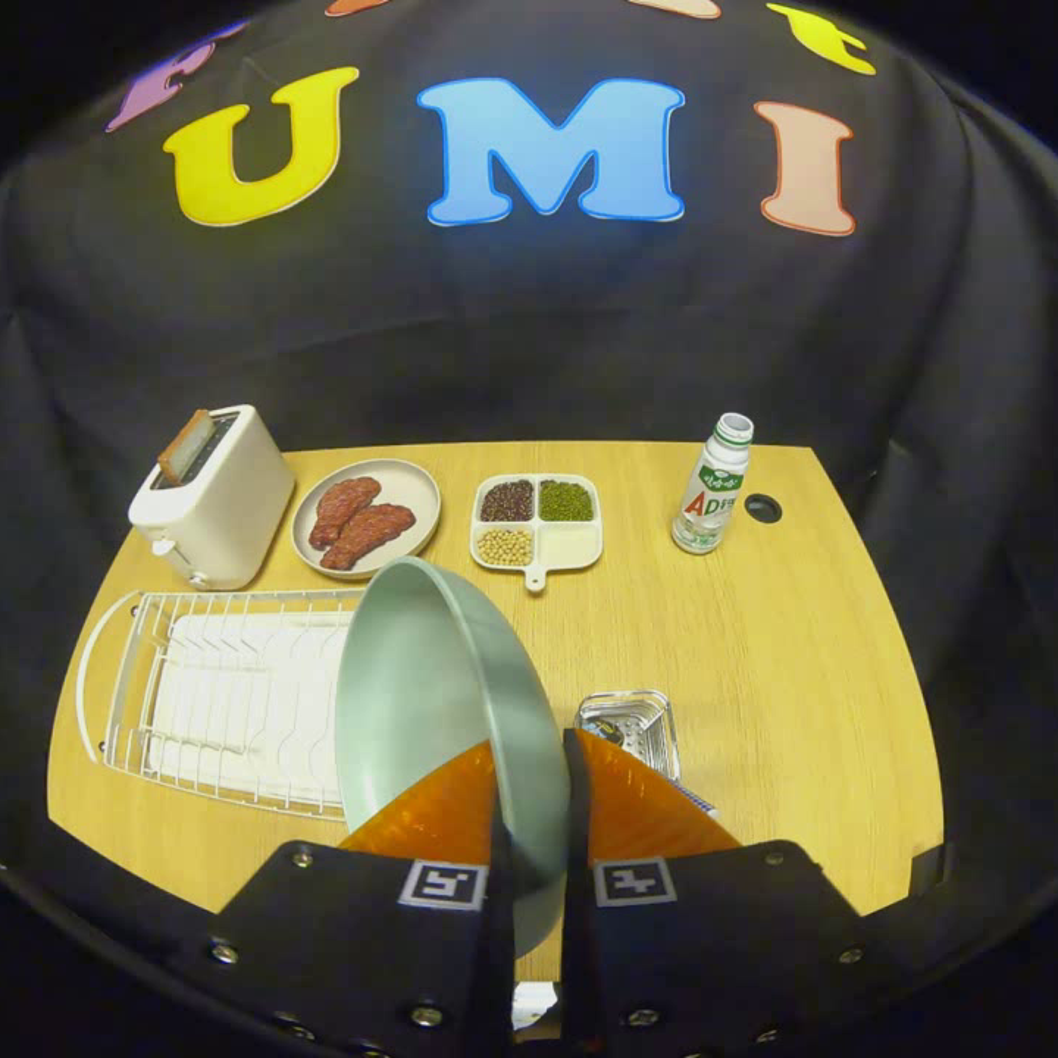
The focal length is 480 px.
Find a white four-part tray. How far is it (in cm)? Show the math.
Pixel: (566, 548)
Endpoints: (470, 533), (601, 533)
Size in the image = 601 − 470 = 131 px
Real size ≈ 15.7 cm
Depth = focal length × real size ÷ size in the image = 480 × 15.7 ÷ 131 = 57.5 cm
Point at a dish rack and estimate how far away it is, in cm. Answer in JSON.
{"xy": [219, 703], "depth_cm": 40.4}
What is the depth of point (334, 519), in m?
0.579
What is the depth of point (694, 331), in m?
0.661
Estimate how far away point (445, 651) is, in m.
0.214
